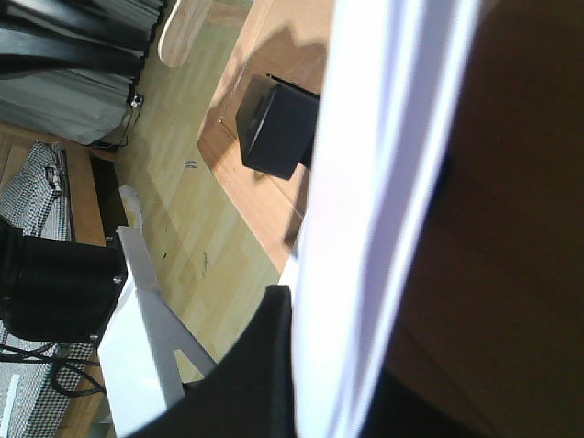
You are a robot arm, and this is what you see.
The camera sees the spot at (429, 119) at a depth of 0.072 m.
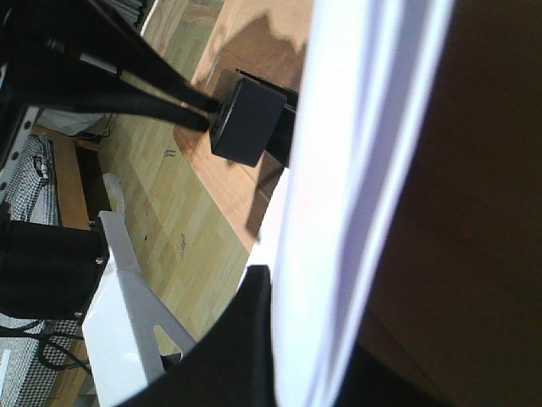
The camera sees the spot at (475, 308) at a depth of 0.157 m.
